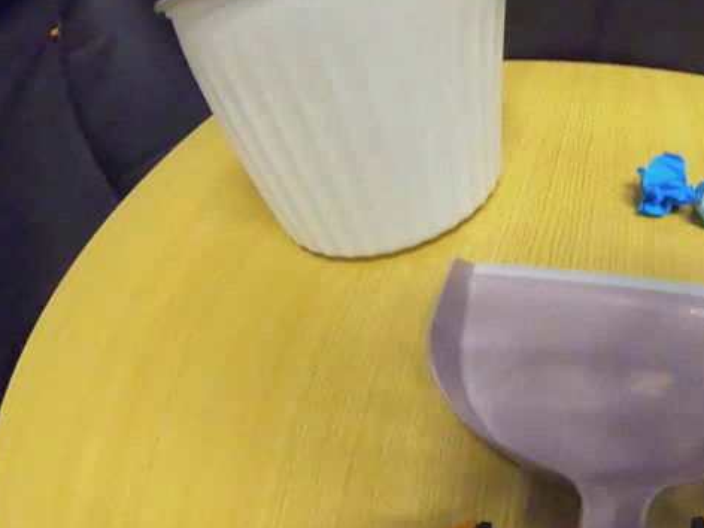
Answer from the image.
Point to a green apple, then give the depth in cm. Green apple not visible.
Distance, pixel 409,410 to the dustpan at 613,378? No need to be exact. 9 cm.
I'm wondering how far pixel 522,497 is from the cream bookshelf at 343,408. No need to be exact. Not in this picture.
